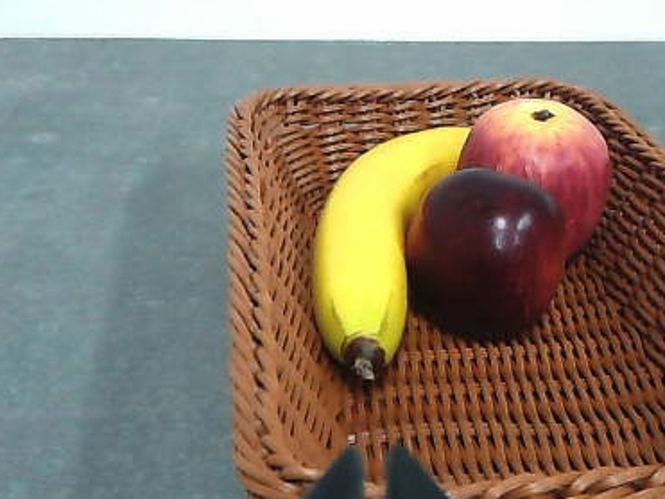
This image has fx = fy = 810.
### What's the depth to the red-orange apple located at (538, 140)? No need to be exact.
34 centimeters

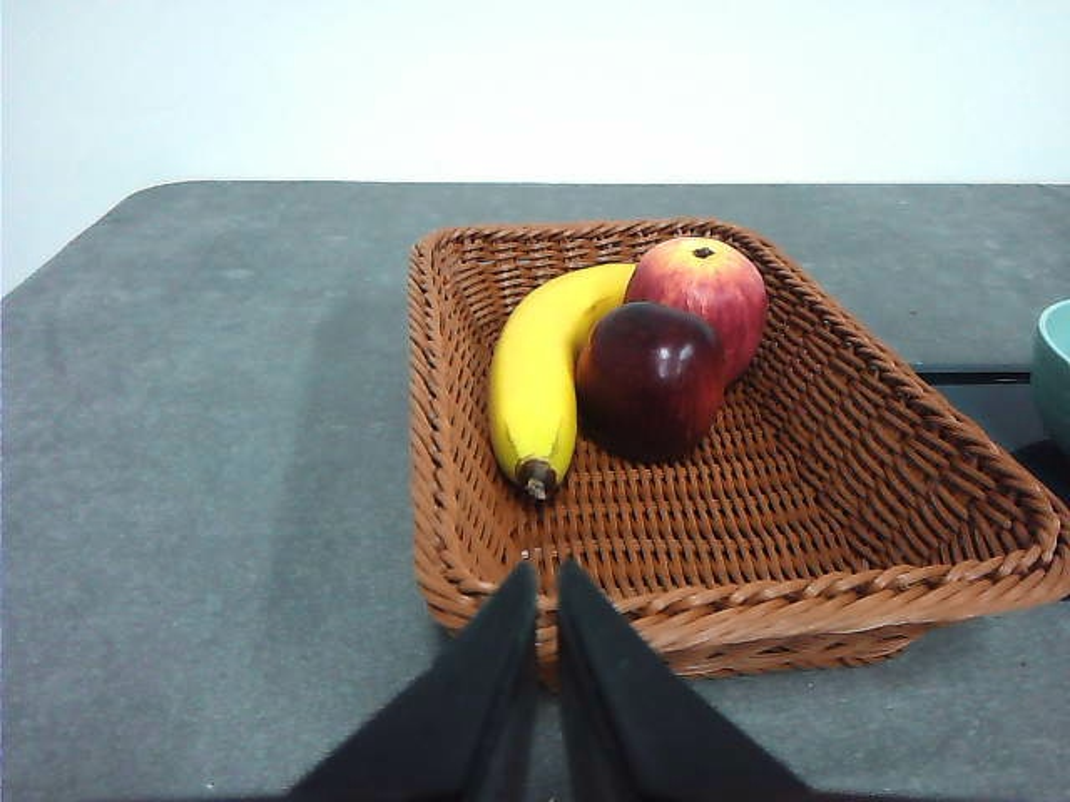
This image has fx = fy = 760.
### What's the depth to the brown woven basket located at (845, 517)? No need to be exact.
30 centimeters

